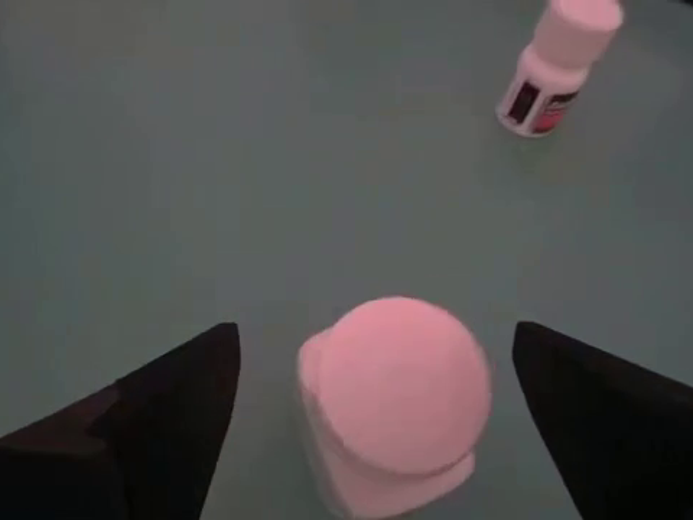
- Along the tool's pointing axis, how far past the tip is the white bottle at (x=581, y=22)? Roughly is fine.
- 133 mm
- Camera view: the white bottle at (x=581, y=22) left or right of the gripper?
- right
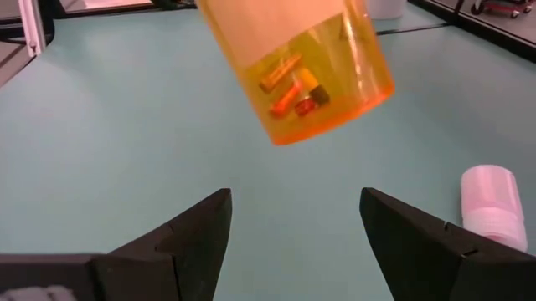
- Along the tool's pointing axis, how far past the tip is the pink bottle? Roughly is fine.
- 61 mm
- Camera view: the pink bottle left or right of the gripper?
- right
